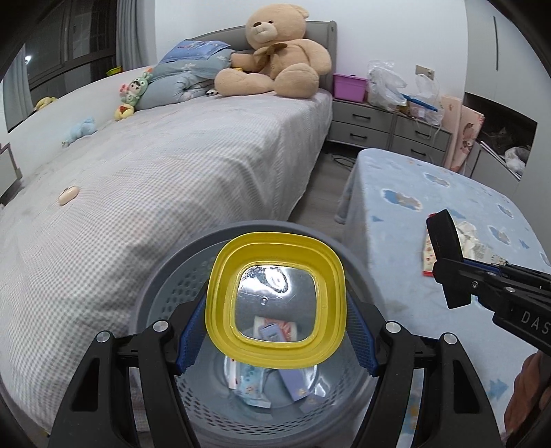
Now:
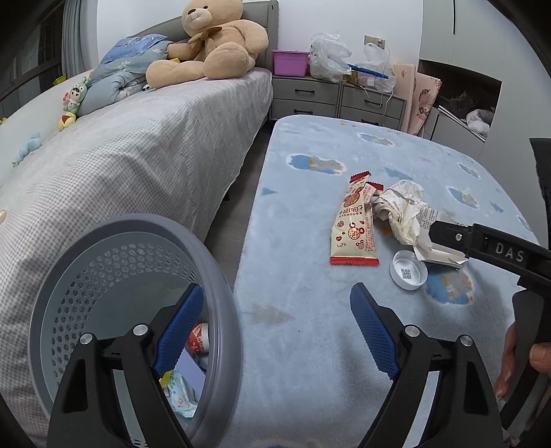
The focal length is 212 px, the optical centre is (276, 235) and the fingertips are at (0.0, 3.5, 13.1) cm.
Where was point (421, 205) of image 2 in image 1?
[475, 241]
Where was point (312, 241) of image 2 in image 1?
[411, 260]
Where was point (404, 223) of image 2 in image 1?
[465, 252]
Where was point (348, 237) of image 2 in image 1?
[434, 259]
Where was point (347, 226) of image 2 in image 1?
[433, 251]
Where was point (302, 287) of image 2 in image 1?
[410, 289]
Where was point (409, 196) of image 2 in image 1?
[467, 233]
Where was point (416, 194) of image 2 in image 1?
[471, 232]
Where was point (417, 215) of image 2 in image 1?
[473, 248]
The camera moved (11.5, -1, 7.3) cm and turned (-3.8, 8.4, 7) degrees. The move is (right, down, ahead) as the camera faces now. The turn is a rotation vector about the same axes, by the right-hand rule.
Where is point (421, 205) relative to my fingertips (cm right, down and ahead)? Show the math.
Match in image 1: (475, 241)
Lens distortion: too large to triangulate
Depth by eye ≈ 19.1 cm
Right of the camera ≈ 15.9 cm
Down from the camera ≈ -3.2 cm
From the fingertips = (right, down, depth) − fingertips = (15.9, -3.2, 19.1) − (0.0, 3.5, 13.1) = (15.9, -6.7, 6.0) cm
If I closed now, would that point be between the fingertips? no
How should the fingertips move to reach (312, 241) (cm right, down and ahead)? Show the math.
Match in image 1: (411, 260)
Lens distortion: too large to triangulate
Depth by eye ≈ 20.0 cm
Right of the camera = (x − centre x) × depth / focal length = (312 − 276) × 20.0 / 212 = 3.4 cm
Down from the camera = (y − centre y) × depth / focal length = (241 − 235) × 20.0 / 212 = 0.6 cm
From the fingertips = (right, down, depth) − fingertips = (3.4, 0.6, 20.0) − (0.0, 3.5, 13.1) = (3.4, -2.9, 6.9) cm
If I closed now, would that point be between the fingertips? no
